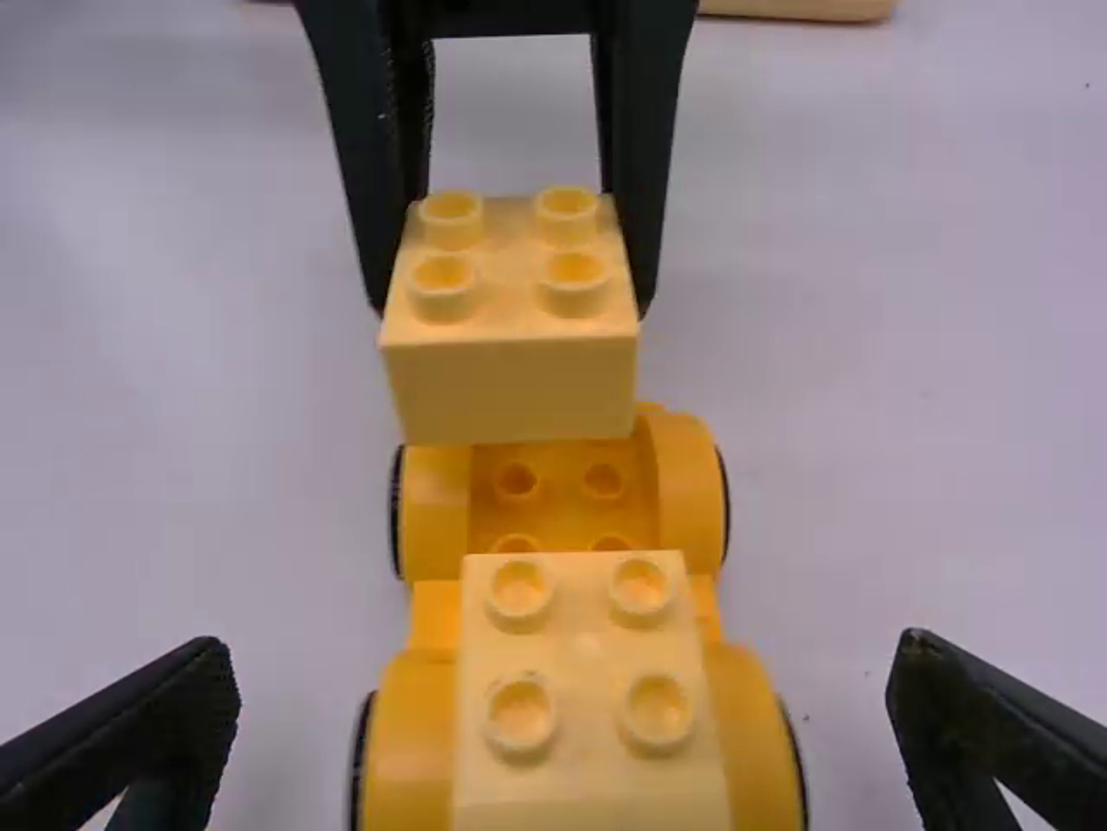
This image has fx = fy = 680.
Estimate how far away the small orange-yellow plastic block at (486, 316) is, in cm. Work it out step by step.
True span ≈ 3.1 cm
Edges: (383, 321), (635, 310)
Apparent span = √((635 - 383)² + (321 - 310)²) = 252 px
Depth = focal length · true span / apparent span = 680 · 3.1 / 252 = 8.4 cm
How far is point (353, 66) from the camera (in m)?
0.091
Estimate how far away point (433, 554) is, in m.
0.105
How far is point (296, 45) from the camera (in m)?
0.319
